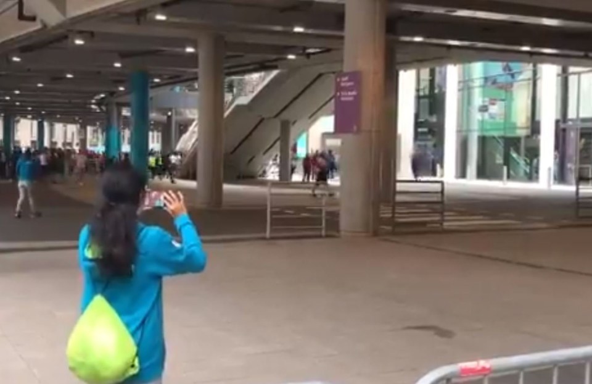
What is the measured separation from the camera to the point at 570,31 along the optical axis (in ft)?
94.0

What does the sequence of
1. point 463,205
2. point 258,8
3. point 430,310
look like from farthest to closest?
1. point 463,205
2. point 258,8
3. point 430,310

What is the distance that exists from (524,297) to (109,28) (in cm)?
1729

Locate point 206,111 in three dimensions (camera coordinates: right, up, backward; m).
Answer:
(-2.77, 2.48, -26.53)

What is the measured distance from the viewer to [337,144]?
25703mm

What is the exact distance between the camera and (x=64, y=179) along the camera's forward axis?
4800 cm

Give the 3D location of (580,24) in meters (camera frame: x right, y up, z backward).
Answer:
(8.50, 5.00, -25.69)

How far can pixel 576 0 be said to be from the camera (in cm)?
2138

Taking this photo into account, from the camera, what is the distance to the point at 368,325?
28.9 feet

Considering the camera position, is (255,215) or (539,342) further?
(255,215)

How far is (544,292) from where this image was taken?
1107 centimetres

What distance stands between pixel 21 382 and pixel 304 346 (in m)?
2.52

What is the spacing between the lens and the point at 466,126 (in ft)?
171

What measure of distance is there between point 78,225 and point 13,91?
3639 centimetres

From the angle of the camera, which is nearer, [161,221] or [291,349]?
[291,349]

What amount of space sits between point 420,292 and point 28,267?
5.87 m

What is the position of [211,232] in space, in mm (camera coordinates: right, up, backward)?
(-1757, -837, -17828)

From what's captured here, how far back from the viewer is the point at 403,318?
30.3 ft

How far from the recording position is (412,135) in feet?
186

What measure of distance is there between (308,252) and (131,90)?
27347mm

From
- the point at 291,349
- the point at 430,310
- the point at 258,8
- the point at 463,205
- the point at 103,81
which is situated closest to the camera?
the point at 291,349

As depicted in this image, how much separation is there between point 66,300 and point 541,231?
12.4 metres

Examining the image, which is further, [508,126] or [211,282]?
[508,126]
